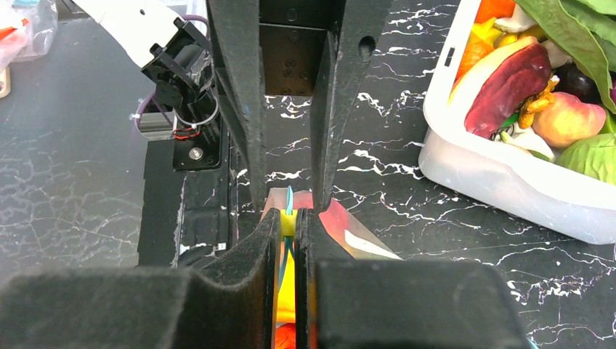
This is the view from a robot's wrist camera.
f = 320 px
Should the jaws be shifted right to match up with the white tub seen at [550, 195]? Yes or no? yes
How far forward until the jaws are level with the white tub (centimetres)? 10.3 cm
